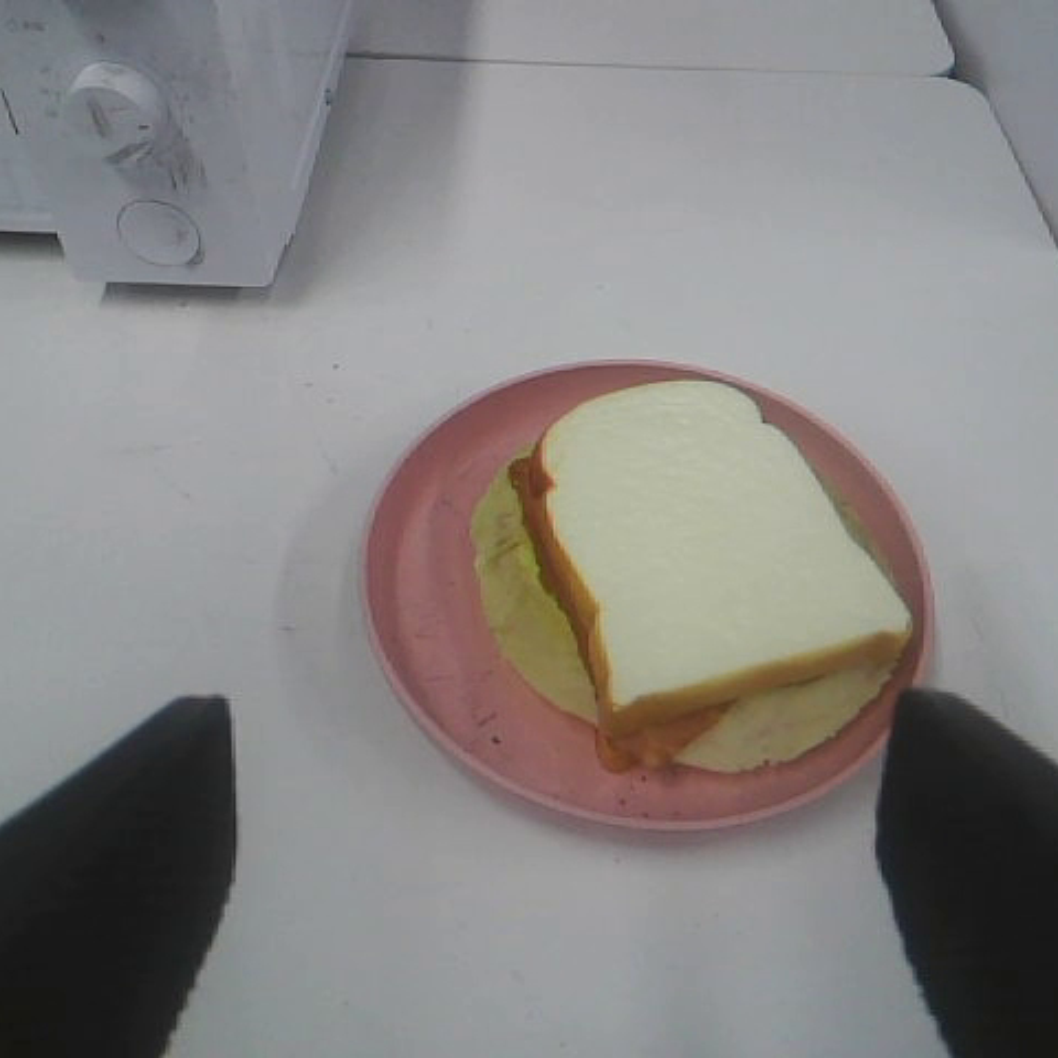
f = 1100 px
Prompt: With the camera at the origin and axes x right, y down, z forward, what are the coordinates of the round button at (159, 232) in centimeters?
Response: (-17.7, -11.3, 49.1)

